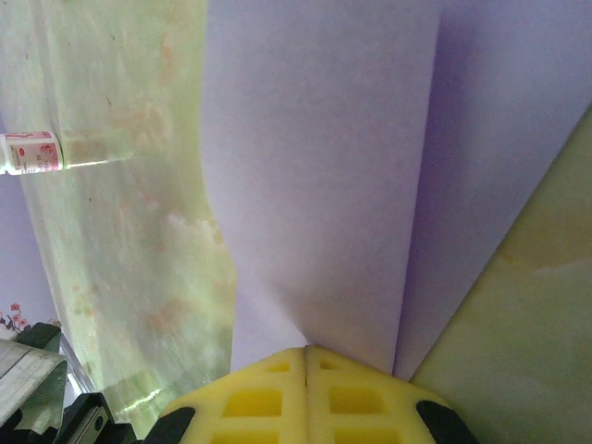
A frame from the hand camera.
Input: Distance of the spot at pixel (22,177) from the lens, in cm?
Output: 49.6 centimetres.
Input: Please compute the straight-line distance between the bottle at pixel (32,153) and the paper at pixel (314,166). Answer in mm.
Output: 264 millimetres.
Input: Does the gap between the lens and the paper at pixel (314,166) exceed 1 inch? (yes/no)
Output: Yes.
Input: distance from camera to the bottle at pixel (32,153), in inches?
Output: 9.9 inches.
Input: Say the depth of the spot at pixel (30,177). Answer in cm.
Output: 43.6 centimetres.
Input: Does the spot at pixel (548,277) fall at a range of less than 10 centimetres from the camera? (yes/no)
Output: Yes.
